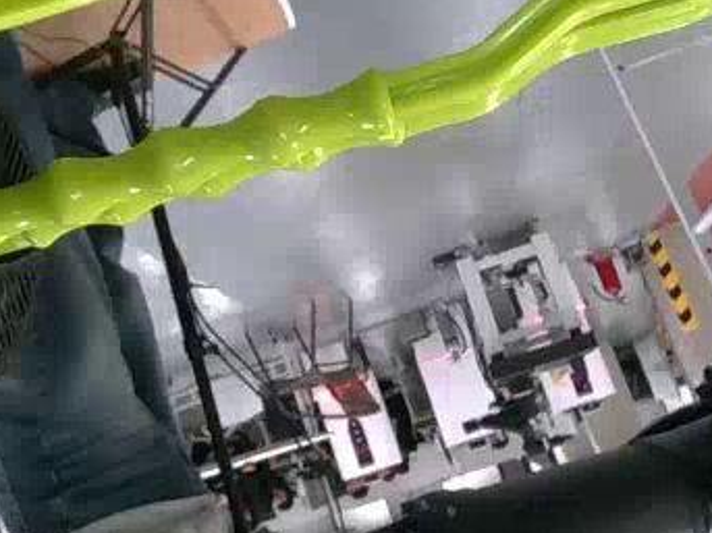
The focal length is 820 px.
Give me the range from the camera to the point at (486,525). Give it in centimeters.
40.1 centimetres

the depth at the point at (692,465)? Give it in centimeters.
45.7 centimetres

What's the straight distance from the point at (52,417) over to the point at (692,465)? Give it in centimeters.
91.3 centimetres

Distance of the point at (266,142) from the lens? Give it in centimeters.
19.4 centimetres

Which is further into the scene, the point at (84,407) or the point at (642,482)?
the point at (84,407)

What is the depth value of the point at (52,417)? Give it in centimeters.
113.0 centimetres

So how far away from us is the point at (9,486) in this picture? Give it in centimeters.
115.0 centimetres

